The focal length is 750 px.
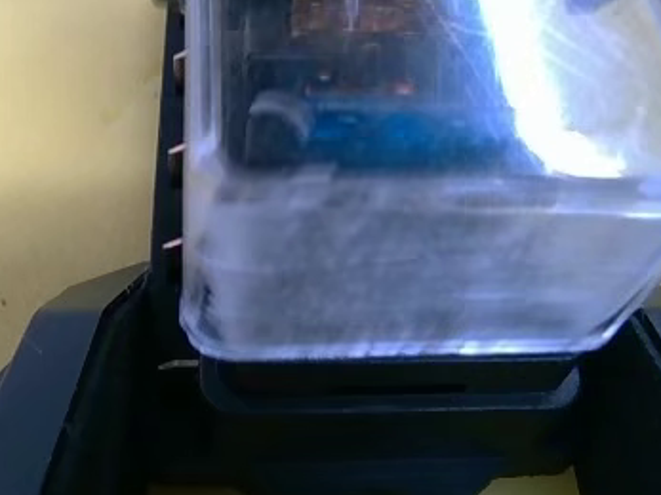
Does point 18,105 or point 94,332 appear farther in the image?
point 18,105

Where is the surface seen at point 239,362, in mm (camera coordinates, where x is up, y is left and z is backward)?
(-10, 8, -66)

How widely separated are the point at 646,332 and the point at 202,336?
0.04 meters

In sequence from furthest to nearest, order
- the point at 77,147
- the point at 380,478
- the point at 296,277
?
the point at 77,147 > the point at 380,478 > the point at 296,277

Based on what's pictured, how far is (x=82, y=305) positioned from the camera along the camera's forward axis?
73mm

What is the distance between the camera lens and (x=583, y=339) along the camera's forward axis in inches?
2.72

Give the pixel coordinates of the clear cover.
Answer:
(435, 231)

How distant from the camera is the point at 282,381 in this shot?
2.70 inches

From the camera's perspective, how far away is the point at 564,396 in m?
0.08

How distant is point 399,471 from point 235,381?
25mm

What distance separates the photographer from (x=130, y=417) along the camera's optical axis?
0.08 m

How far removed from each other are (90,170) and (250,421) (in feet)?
0.19

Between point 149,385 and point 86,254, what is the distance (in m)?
0.03

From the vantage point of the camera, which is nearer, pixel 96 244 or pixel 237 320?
pixel 237 320

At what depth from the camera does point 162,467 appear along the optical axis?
0.268ft

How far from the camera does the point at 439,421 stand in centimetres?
7.5

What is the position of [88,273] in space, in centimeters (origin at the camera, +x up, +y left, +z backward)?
(-0.4, 3.4, -10.3)

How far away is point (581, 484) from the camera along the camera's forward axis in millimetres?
84
